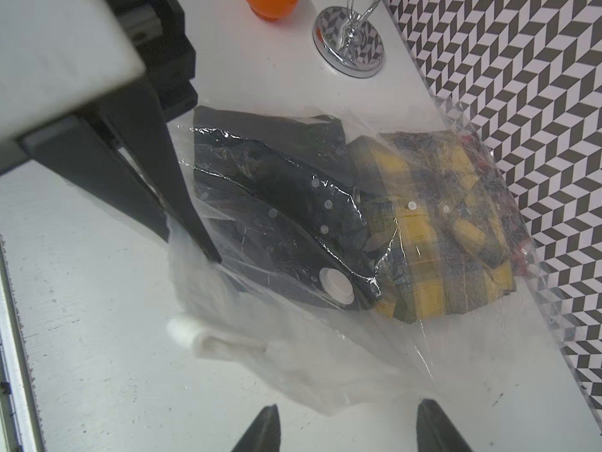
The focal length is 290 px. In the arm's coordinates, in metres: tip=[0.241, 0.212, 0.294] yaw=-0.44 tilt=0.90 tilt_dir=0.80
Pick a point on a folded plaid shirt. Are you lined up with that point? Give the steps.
Folded plaid shirt: at (444, 229)
Where the gripper would land, going straight down: (224, 373)
Gap right in the picture ≈ 0.273 m
Gap up in the picture ≈ 0.179 m
Picture right, in the arm's axes = (cos(yaw), sin(yaw)) = (cos(-0.44), sin(-0.44)) = (0.905, -0.426)
Picture up, in the arm's axes = (-sin(yaw), cos(yaw)) = (0.426, 0.905)
Move = gap right * picture right + gap up * picture up = 0.273 * (0.905, -0.426) + 0.179 * (0.426, 0.905) = (0.323, 0.046) m
Goal = tip + move = (0.241, 0.212) + (0.323, 0.046) = (0.564, 0.258) m
Distance to move = sqrt(0.323^2 + 0.046^2) = 0.326 m
Lined up (within 0.02 m)? 0.326 >= 0.02, so no
